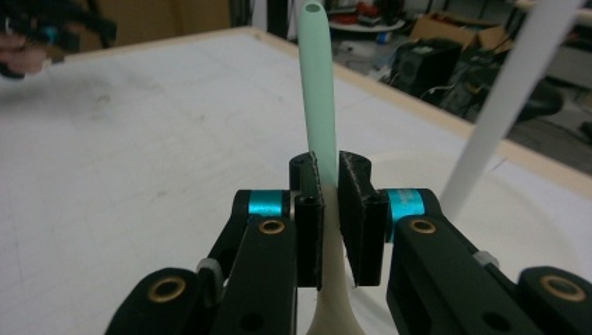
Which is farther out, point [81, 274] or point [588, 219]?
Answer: Point [588, 219].
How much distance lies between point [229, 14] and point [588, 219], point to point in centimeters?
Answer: Roughly 204.1 centimeters.
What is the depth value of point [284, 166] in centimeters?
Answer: Roughly 32.9 centimeters.
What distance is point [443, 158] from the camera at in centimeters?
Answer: Roughly 33.1 centimeters.
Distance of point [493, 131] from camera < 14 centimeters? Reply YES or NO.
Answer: NO.
